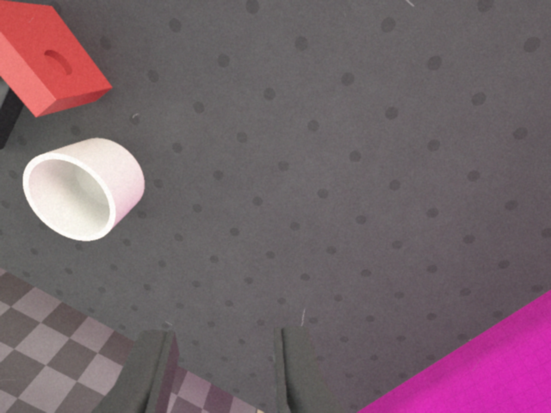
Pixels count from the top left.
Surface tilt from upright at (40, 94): 90°
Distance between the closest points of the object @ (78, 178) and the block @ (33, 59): 3.0 centimeters
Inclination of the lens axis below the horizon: 62°
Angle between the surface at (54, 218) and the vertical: 3°
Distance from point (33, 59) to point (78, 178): 12.8 centimeters
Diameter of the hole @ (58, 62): 1.9 centimeters
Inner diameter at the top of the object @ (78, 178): 7.0 centimeters
